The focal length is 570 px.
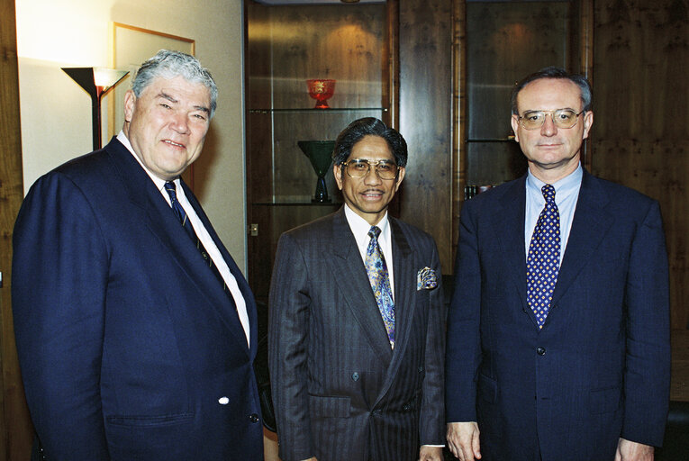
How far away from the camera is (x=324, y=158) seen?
4.07 metres

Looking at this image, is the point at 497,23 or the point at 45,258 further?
the point at 497,23

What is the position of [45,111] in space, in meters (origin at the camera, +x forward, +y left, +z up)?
(2.51, 1.31, 0.52)

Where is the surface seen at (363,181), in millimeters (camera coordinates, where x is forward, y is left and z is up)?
(1942, -64, 166)

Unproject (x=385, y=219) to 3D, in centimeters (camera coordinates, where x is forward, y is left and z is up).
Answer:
(204, -14, 4)

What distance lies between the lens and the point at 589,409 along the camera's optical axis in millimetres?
1737

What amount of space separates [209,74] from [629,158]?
3521 millimetres

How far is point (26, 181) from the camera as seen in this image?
243 cm

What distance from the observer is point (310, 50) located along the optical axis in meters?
4.41

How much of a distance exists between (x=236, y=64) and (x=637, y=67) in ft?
9.42

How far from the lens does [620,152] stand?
4191 millimetres

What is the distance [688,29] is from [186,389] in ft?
14.3

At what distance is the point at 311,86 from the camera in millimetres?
4168

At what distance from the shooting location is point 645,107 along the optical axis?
416 centimetres

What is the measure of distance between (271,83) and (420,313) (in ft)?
9.77

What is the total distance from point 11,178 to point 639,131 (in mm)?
3992

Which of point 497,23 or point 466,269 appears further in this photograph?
point 497,23

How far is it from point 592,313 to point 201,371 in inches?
45.4

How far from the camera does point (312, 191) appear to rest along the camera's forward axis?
4.42 meters

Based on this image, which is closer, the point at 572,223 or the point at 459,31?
the point at 572,223

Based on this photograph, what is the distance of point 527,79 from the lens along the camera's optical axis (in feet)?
6.25

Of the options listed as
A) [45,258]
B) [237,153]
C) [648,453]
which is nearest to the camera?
[45,258]

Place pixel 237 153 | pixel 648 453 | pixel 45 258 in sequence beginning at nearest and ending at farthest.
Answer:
pixel 45 258
pixel 648 453
pixel 237 153
